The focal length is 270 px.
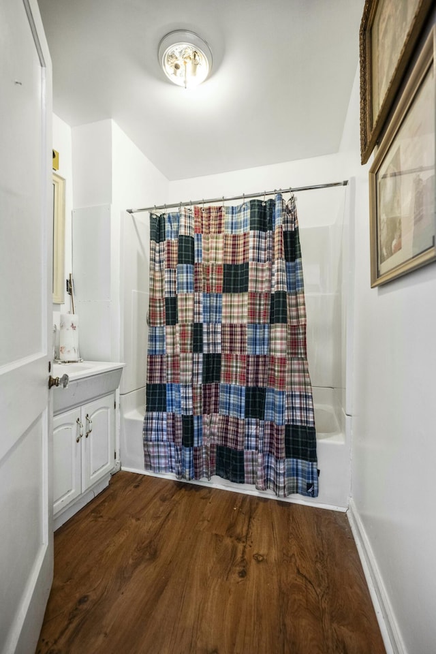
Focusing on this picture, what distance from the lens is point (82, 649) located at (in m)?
0.90

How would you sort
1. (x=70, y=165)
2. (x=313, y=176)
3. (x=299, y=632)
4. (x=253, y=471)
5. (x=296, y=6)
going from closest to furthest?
(x=299, y=632), (x=296, y=6), (x=253, y=471), (x=70, y=165), (x=313, y=176)

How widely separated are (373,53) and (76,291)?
2.09m

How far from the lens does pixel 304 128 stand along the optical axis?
2002 millimetres

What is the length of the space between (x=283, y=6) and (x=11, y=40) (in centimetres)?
122

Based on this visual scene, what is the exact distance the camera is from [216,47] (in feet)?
4.66

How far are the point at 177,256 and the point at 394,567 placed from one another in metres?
1.81

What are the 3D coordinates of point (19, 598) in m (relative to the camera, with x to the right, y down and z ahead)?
(-0.55, 0.76, 0.76)

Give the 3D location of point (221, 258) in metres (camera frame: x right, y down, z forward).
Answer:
(0.02, -0.45, 1.81)

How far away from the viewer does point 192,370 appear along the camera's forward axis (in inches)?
70.4

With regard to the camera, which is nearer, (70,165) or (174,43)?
(174,43)

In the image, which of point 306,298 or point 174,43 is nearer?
point 174,43

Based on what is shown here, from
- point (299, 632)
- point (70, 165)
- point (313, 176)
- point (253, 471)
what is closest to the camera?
point (299, 632)

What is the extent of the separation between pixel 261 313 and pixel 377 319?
671 mm

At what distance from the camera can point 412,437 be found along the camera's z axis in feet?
2.66

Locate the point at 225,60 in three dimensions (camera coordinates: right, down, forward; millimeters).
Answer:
(39, -1451, 1494)

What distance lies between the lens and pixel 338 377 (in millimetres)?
2146

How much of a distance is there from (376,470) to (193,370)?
1.09 metres

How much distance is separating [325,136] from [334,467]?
233cm

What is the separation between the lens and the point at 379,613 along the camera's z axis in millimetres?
1000

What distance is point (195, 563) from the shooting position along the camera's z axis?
4.07 ft

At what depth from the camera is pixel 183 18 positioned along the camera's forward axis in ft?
4.22

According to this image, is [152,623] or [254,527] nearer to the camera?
[152,623]
